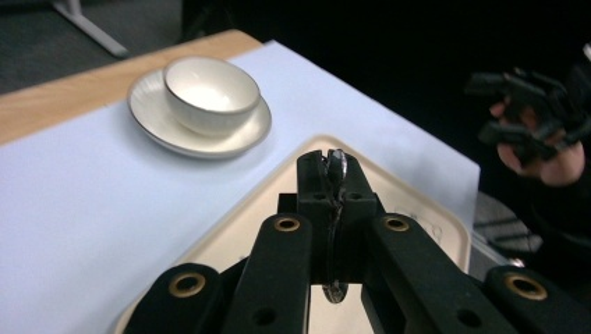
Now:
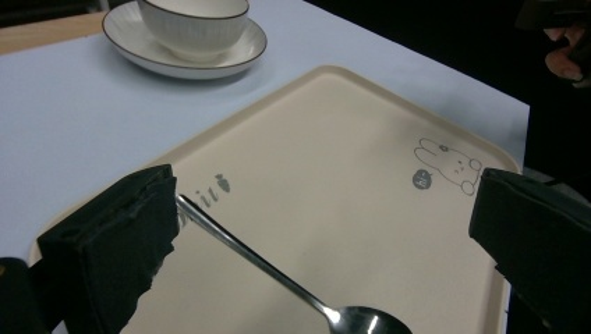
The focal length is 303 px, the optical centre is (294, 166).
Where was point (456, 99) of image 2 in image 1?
[424, 163]
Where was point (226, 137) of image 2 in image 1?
[242, 217]
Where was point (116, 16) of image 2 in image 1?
[138, 91]
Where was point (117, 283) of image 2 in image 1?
on the gripper
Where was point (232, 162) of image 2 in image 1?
[250, 243]
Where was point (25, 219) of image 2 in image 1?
[93, 313]
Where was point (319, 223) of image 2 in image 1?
[322, 299]
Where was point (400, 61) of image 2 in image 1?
[379, 123]
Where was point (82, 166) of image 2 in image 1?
[129, 255]
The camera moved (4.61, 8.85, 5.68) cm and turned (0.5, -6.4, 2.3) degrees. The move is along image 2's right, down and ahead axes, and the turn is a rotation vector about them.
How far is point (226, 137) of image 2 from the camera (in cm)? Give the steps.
Match in image 1: (242, 217)
Lens distortion: small
Corrected for the turn = (242, 217) rotated by (-0.5, 6.4, -2.3) degrees = (278, 220)
Parallax in y = 220 - 137 = 83 px
Pixels from centre = 220 - 166 = 54 px
Depth = (focal length × move down - pixels from centre × move ahead) / parallax = (303 × 8.85 - 54 × 5.68) / 83 = (2681.55 - 306.72) / 83 = 2374.83 / 83 = 28.6 cm
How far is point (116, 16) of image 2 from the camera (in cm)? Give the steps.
Match in image 1: (138, 91)
Lens distortion: small
Corrected for the turn = (138, 91) rotated by (-0.5, 6.4, -2.3) degrees = (176, 103)
Parallax in y = 103 - 16 = 87 px
Pixels from centre = 103 - 166 = -63 px
Depth = (focal length × move down - pixels from centre × move ahead) / parallax = (303 × 8.85 - (-63) × 5.68) / 87 = (2681.55 - (-357.84)) / 87 = 3039.39 / 87 = 34.9 cm
